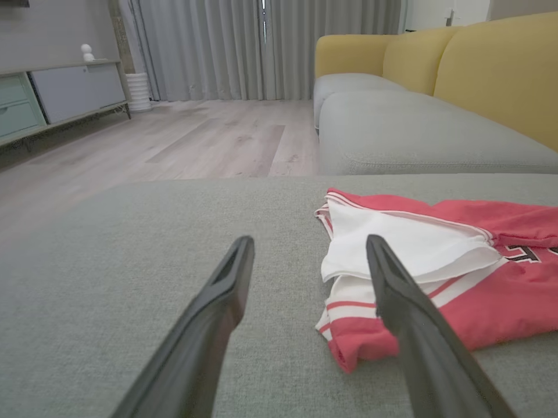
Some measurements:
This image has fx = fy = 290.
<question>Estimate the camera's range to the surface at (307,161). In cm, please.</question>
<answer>159.3</answer>
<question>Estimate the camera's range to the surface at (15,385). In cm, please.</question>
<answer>17.9</answer>
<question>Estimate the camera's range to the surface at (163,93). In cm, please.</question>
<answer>368.7</answer>
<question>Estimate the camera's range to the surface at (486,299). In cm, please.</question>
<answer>17.4</answer>
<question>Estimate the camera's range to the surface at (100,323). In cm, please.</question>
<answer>21.3</answer>
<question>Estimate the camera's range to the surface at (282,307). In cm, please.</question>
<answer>20.8</answer>
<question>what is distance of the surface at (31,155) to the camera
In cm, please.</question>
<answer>189.3</answer>
